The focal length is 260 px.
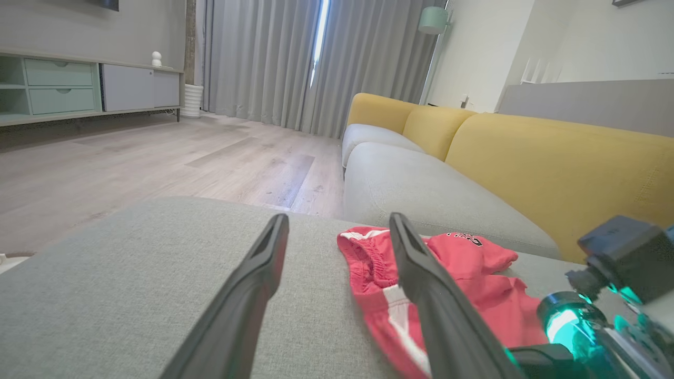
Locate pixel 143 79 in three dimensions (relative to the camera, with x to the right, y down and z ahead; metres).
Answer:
(-1.546, -0.975, 2.009)

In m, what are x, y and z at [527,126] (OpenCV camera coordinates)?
(0.779, -0.304, 1.029)

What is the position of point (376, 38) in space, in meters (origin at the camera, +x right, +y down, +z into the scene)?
(0.512, -2.069, 3.253)

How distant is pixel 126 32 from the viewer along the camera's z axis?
6.910ft

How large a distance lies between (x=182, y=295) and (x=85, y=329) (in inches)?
2.87

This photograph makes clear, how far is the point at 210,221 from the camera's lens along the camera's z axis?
37.9 cm

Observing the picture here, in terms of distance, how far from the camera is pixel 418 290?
81 mm

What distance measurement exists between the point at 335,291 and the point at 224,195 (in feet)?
3.895

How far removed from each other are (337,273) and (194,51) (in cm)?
339.3

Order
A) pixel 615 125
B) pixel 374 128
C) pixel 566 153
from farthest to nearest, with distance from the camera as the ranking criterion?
1. pixel 374 128
2. pixel 615 125
3. pixel 566 153

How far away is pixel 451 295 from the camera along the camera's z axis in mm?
70

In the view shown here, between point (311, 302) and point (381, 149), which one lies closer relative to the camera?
point (311, 302)

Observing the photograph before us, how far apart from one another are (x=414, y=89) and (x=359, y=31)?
40.15 inches

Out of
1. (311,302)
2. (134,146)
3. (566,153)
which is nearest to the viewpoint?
(311,302)

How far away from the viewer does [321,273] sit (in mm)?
306

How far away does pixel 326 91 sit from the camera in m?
3.495

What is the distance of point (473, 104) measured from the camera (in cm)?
203.4

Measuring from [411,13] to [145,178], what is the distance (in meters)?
3.464

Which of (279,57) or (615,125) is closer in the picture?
(615,125)

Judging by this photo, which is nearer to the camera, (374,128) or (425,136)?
(425,136)

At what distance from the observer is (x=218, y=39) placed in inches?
128.93

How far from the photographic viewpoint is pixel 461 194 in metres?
0.819

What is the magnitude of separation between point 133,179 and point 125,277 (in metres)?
1.306
